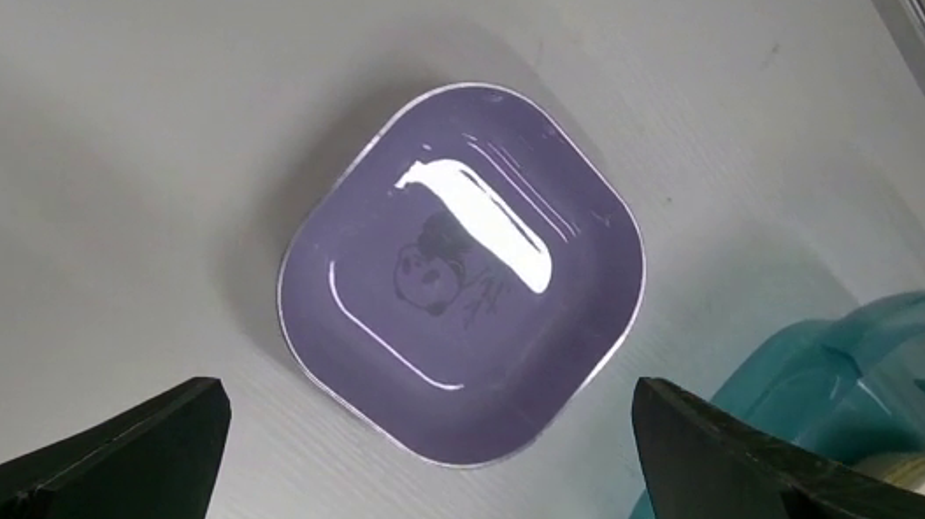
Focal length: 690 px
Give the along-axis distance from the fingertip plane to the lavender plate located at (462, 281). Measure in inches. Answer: 5.2 in
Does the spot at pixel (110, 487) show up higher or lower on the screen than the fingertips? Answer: lower
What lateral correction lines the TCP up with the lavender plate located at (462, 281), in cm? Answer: right 1.0 cm
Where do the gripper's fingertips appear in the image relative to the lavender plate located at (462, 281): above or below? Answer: below
